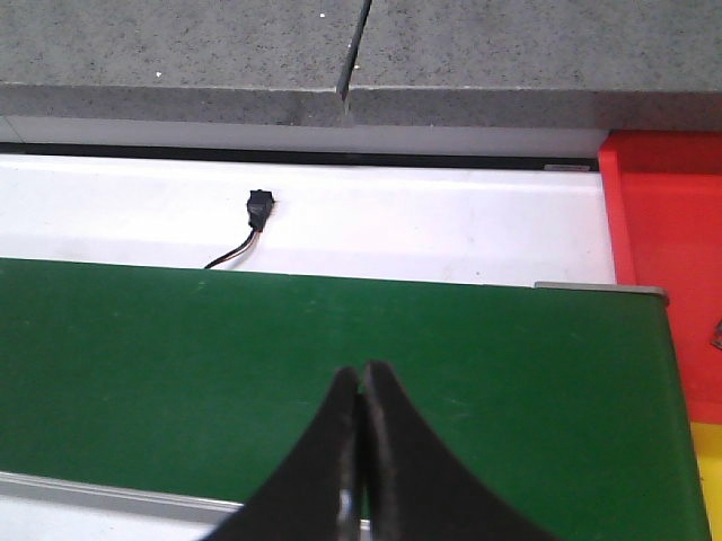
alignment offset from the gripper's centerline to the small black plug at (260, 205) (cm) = 9.4 left, then 6.2 down
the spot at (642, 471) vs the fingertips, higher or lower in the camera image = lower
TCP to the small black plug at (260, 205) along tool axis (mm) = 390
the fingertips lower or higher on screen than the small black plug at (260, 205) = lower
